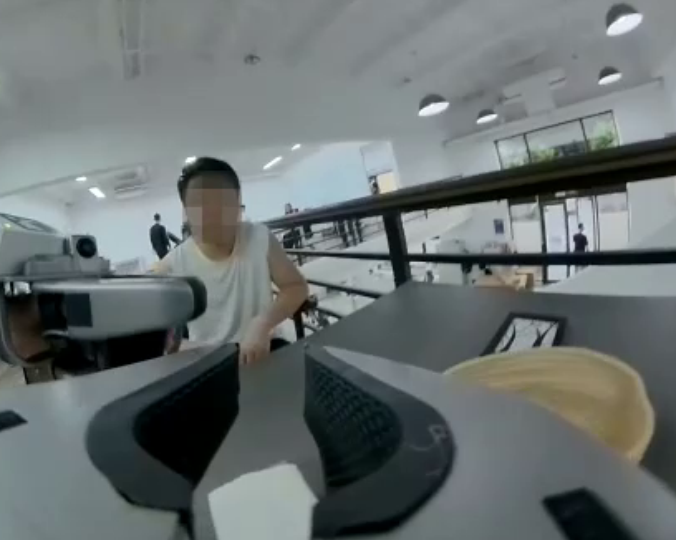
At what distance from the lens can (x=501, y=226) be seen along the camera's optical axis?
18.305 feet

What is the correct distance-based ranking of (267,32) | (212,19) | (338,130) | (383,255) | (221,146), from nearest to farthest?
(383,255) < (212,19) < (267,32) < (221,146) < (338,130)

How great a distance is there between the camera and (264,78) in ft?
9.583

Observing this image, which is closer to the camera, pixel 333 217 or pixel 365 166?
pixel 333 217

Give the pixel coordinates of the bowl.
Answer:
(557,391)

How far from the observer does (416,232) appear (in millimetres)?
5352

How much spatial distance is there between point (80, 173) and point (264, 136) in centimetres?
273.0

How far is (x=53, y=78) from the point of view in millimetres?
1146

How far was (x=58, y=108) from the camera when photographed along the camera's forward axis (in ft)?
4.627

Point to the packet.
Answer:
(259, 534)

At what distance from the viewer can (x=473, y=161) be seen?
5164 millimetres

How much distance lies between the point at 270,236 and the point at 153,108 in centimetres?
314.8

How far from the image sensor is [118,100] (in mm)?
1878

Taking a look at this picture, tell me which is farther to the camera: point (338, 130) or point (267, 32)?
point (338, 130)

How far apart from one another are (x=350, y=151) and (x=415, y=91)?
6.157ft

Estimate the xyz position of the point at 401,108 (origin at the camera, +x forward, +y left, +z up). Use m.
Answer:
(4.642, -1.472, 3.237)

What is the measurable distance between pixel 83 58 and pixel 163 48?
0.981 metres

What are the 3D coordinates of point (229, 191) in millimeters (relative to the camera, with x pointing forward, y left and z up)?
(686, 325, 238)

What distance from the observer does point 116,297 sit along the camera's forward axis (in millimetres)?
104
